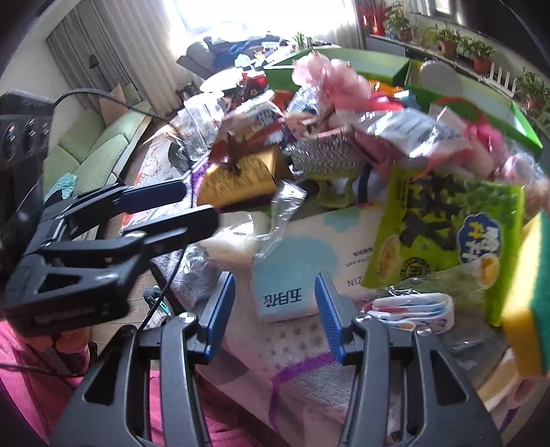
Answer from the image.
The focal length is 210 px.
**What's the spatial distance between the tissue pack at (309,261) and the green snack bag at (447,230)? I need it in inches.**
4.3 inches

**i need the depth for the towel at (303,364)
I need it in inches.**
5.4 inches

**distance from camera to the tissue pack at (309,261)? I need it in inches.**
6.5 inches

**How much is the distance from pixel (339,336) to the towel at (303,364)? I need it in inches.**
3.7 inches

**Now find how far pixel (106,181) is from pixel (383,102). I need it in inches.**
64.7 inches

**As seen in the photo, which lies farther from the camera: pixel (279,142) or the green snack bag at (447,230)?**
pixel (279,142)

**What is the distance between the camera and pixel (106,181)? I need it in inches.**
44.2 inches

